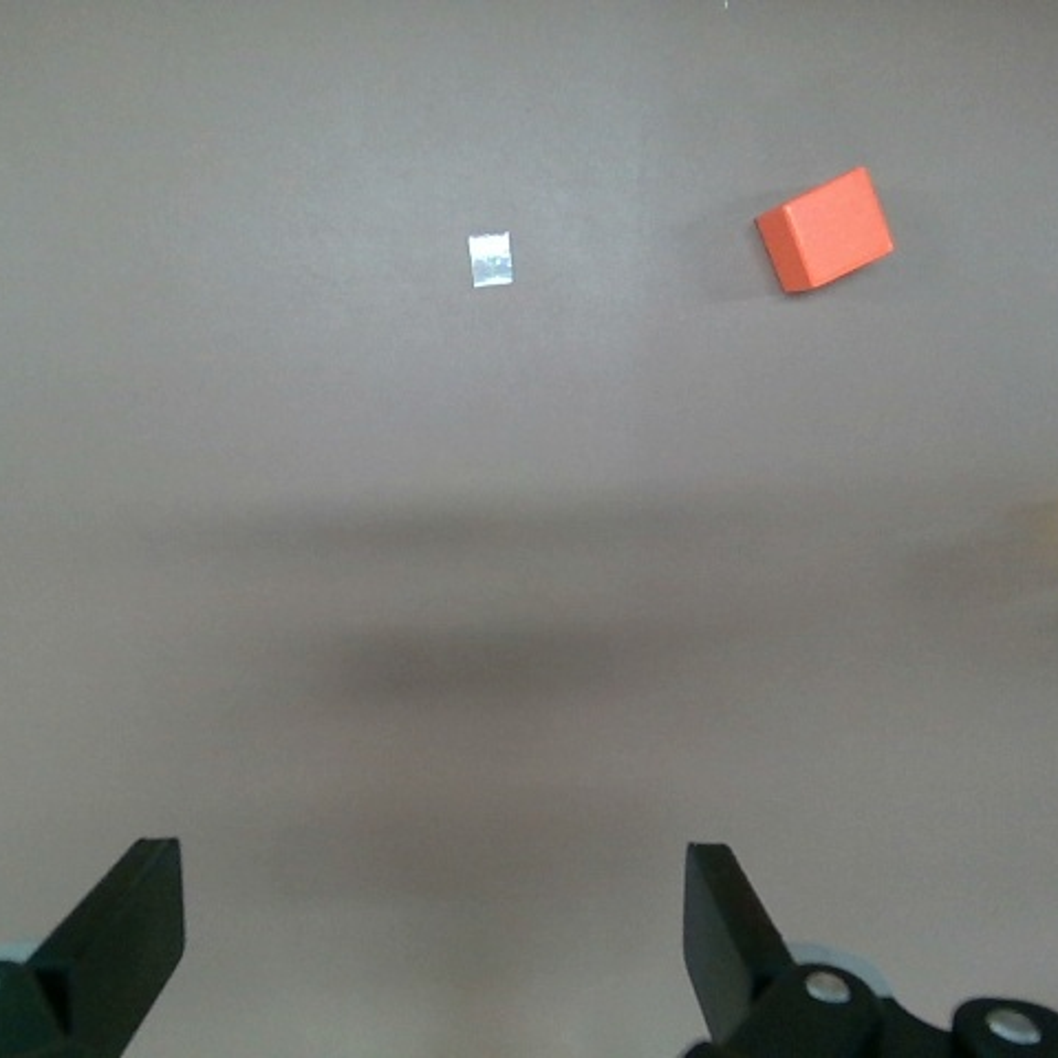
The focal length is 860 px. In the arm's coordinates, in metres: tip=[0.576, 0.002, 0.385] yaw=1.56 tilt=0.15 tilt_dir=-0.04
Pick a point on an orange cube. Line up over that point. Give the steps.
Orange cube: at (827, 232)
Spot straight below the gripper: (474, 492)
Gap right in the image ~ 0.200 m
Gap up in the image ~ 0.149 m
Image right, in the arm's axes = (cos(yaw), sin(yaw)) = (cos(1.56), sin(1.56)) = (0.011, 1.000)
Image up, in the arm's axes = (-sin(yaw), cos(yaw)) = (-1.000, 0.011)
Move = gap right * image right + gap up * image up = 0.200 * (0.011, 1.000) + 0.149 * (-1.000, 0.011) = (-0.147, 0.202) m
Goal = tip + move = (0.576, 0.002) + (-0.147, 0.202) = (0.429, 0.204) m
Length of the move = sqrt((-0.147)**2 + 0.202**2) = 0.250 m
Lined up to begin with (within 0.02 m)? 0.250 >= 0.02, so no
